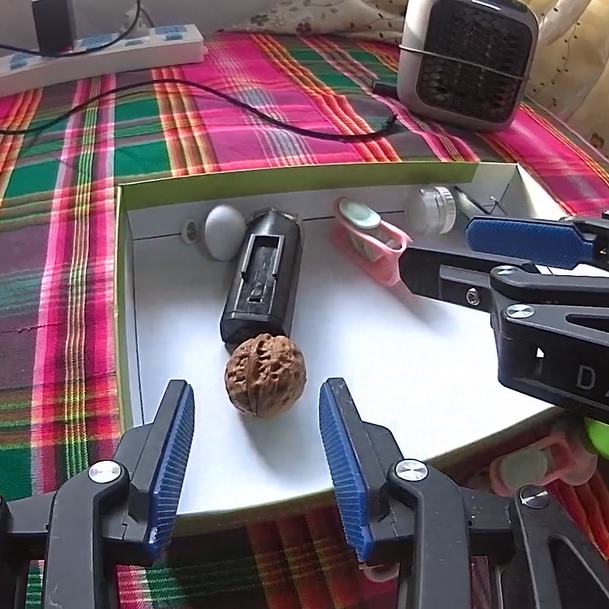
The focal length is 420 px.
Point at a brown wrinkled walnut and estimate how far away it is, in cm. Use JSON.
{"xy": [264, 372], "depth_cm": 13.6}
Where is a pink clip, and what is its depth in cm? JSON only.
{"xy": [375, 246], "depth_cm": 18.6}
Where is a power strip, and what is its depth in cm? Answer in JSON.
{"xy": [170, 45], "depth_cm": 36.2}
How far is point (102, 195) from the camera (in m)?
0.230
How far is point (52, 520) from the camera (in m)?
0.061
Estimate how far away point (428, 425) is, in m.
0.148
